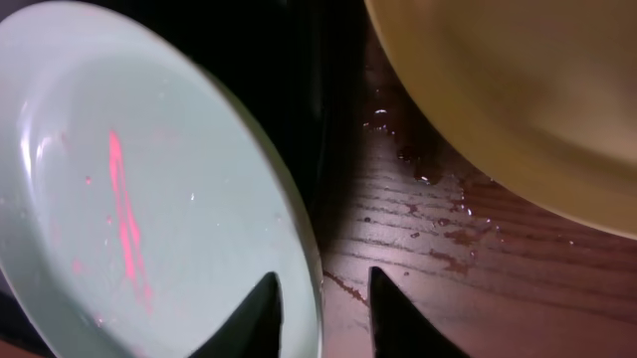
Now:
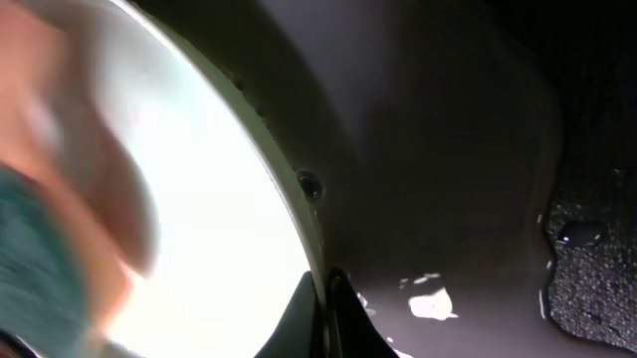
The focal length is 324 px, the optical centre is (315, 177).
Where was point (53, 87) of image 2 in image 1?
out of view
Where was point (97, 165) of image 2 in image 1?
out of view
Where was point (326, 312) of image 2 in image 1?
on the gripper
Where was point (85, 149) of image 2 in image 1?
out of view
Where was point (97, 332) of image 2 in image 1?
out of view
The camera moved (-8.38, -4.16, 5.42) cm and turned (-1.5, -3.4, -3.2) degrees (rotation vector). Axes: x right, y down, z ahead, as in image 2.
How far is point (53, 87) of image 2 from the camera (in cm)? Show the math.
Match in image 1: out of view, so can't triangulate
Estimated depth ≈ 11.0 cm
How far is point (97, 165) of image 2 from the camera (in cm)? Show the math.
Match in image 1: out of view, so can't triangulate
Estimated depth ≈ 11.9 cm
